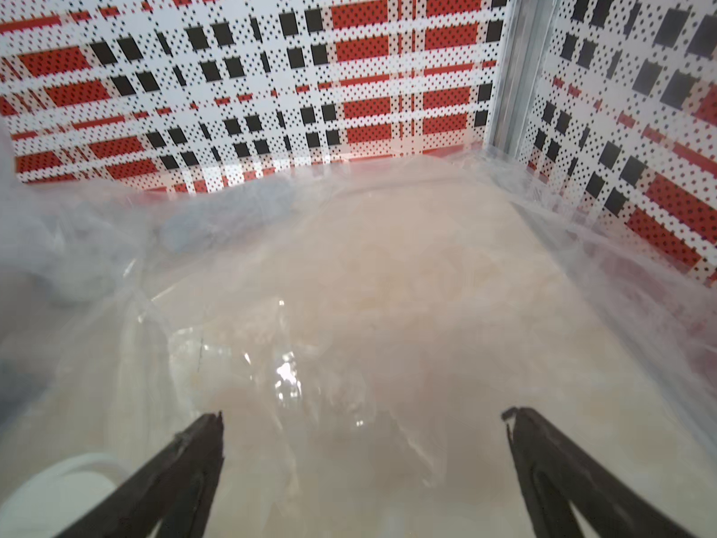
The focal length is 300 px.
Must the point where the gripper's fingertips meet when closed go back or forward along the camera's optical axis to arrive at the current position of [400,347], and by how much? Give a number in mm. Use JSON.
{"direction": "forward", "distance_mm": 160}

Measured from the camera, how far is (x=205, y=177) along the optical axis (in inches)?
18.91

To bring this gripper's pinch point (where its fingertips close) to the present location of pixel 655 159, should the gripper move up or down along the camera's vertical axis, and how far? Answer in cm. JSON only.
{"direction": "up", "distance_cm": 13.9}

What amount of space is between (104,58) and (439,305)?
47.5 centimetres

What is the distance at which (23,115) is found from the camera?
0.388m

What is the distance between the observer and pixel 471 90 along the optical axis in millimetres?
439

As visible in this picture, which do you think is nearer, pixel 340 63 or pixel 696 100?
pixel 696 100

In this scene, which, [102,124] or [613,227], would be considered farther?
[102,124]

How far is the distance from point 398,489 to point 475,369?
0.327 feet

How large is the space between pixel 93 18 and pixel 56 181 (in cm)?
23.7

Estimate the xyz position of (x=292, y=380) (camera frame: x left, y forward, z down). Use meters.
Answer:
(0.054, 0.247, 0.085)

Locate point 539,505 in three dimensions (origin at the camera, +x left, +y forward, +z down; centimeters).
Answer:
(-5.1, 8.4, 6.2)

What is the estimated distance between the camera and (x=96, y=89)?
0.382 m

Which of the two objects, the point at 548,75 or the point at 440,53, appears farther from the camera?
the point at 440,53

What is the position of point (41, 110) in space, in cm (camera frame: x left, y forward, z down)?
(40.8, 38.7, -19.0)

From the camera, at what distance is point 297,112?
43.8 cm

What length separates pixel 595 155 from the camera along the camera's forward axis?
31.8 cm

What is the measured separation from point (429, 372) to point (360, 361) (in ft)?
0.184

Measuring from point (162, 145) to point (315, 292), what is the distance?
1.106 feet

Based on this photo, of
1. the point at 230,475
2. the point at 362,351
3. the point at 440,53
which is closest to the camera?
the point at 230,475

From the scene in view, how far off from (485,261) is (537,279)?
0.172ft

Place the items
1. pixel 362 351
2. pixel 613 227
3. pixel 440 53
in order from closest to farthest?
1. pixel 362 351
2. pixel 613 227
3. pixel 440 53

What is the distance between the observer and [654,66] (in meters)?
0.246

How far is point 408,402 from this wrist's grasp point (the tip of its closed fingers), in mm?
143

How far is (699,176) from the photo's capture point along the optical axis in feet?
0.755

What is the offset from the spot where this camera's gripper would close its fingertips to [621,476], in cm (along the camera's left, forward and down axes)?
(-16.5, 9.4, 7.3)

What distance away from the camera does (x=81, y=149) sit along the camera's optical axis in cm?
42.5
